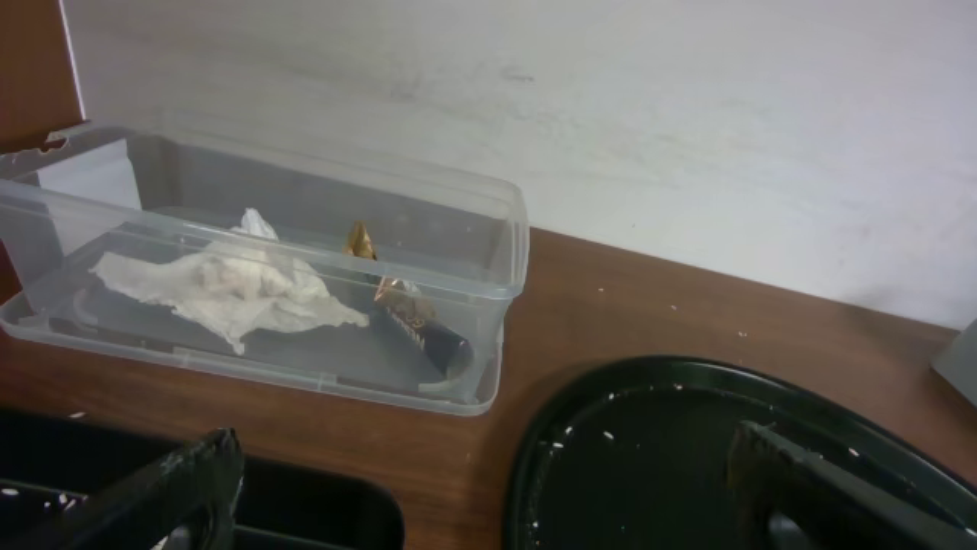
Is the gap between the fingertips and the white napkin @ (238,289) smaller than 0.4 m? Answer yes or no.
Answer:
yes
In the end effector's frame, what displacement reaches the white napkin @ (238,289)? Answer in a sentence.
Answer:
The hand-frame displacement from the fingertips to the white napkin @ (238,289) is 0.156 m to the left, 0.070 m down and 0.201 m forward.
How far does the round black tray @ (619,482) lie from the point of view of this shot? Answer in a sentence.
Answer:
The round black tray @ (619,482) is at a depth of 0.312 m.
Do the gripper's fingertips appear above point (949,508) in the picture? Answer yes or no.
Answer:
Yes.
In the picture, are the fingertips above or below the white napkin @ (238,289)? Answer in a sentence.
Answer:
The fingertips appear below the white napkin @ (238,289) in the picture.
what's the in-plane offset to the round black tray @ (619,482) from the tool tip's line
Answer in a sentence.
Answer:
The sideways and vertical offset from the gripper's axis to the round black tray @ (619,482) is 0.082 m to the right and 0.182 m down.
